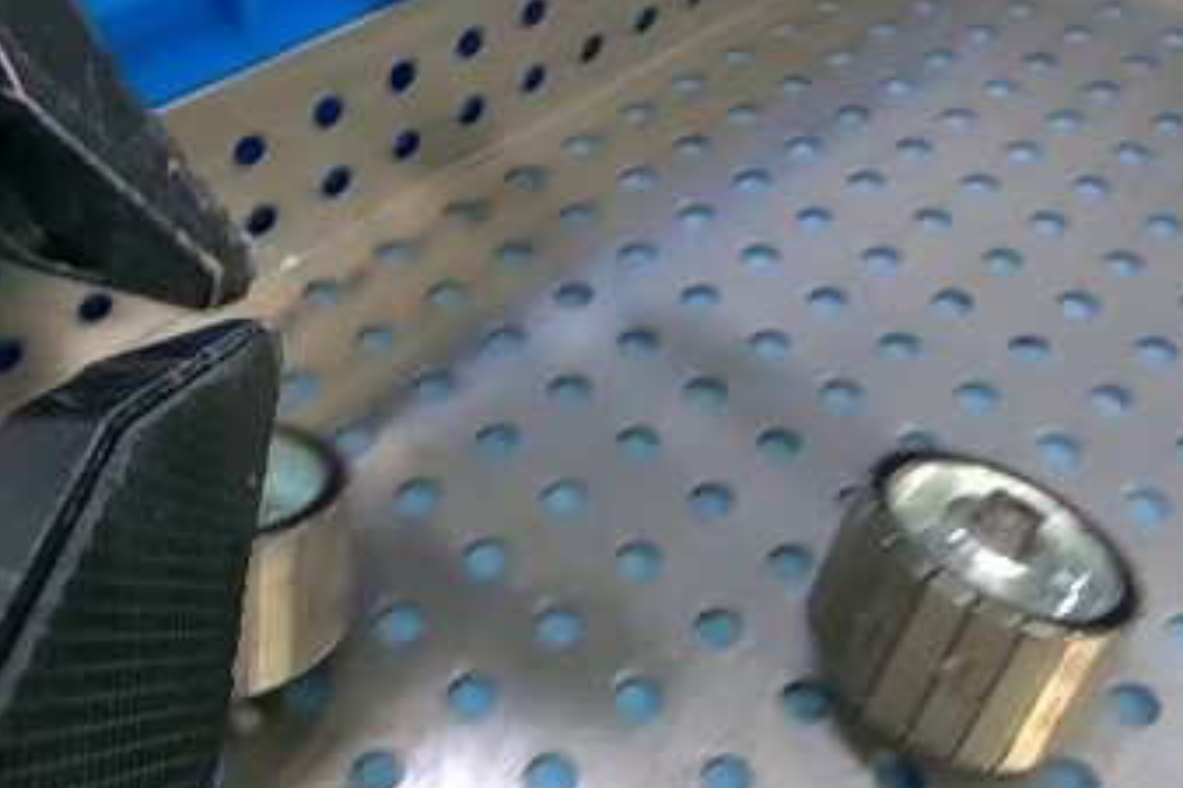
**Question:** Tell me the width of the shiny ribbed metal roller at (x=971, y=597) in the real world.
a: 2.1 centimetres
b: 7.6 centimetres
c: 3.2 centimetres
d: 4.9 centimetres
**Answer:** c: 3.2 centimetres

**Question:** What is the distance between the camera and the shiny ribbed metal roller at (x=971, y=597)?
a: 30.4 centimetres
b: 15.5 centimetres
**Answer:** b: 15.5 centimetres

